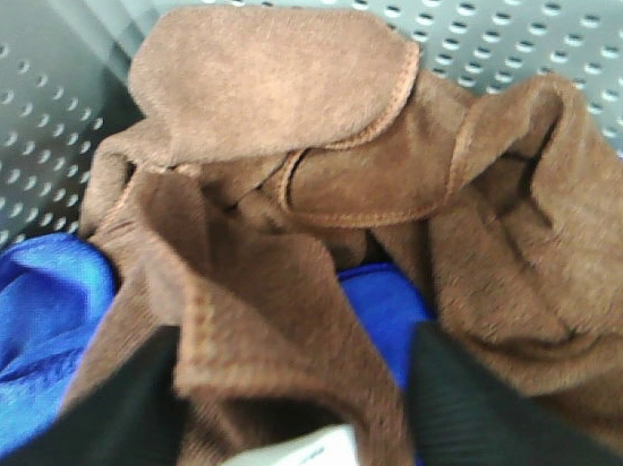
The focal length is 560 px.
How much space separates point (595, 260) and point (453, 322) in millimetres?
48

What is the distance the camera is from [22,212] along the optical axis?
0.188m

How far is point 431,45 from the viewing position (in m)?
0.184

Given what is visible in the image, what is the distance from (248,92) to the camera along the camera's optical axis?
0.579 feet

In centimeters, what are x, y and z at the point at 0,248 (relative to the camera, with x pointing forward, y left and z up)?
(18.6, 10.4, -0.5)

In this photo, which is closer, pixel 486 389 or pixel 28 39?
pixel 486 389

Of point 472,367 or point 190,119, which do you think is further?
point 190,119

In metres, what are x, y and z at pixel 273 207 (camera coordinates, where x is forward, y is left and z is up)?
(0.199, 0.014, 0.009)

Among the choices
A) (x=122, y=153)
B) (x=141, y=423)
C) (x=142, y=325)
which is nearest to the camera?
(x=141, y=423)

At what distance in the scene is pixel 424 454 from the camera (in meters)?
0.108

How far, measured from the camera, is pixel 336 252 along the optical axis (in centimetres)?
20.7

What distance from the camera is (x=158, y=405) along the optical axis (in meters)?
0.093

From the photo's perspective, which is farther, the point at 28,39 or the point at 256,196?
the point at 256,196

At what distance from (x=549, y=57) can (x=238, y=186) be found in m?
0.108

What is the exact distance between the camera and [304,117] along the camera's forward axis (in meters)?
0.177

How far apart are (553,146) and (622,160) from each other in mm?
34

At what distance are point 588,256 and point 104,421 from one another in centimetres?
15.5

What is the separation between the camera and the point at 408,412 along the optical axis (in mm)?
117

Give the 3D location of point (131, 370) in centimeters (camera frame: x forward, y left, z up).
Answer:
(9.4, 3.0, -2.3)

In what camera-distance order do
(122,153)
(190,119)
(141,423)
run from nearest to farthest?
(141,423) → (190,119) → (122,153)

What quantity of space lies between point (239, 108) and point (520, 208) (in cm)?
10.2

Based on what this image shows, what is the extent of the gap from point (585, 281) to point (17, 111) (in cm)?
18.2

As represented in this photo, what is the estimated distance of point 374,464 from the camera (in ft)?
0.428
